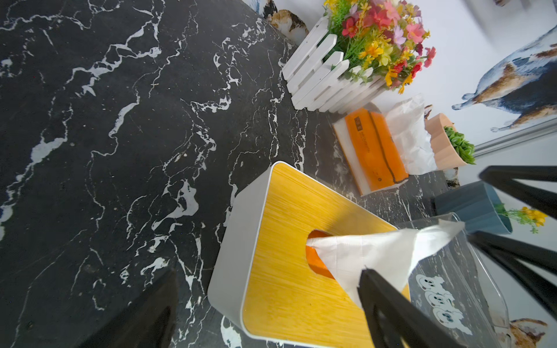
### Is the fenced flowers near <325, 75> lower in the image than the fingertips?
No.

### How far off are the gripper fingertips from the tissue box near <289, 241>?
67 mm.

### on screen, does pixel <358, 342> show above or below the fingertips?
Below.

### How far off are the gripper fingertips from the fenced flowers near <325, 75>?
307 mm.

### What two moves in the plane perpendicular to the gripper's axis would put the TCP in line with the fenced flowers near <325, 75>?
87 mm to the right / 74 mm up.

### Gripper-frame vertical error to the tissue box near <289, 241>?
34 mm down.

